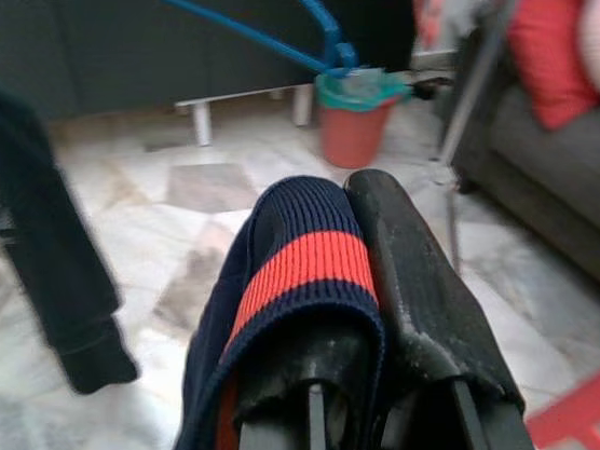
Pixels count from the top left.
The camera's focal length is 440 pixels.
Query: Is it point (292,168) or point (553,71) that's farther from the camera?
a: point (292,168)
b: point (553,71)
Result: a
Query: Tell me the distance between the camera and point (508,297).
a: 207 cm
b: 111 cm
Result: b
Query: Okay, point (9,5) versus point (416,214): which one's closer to the camera?
a: point (416,214)
b: point (9,5)
Result: a
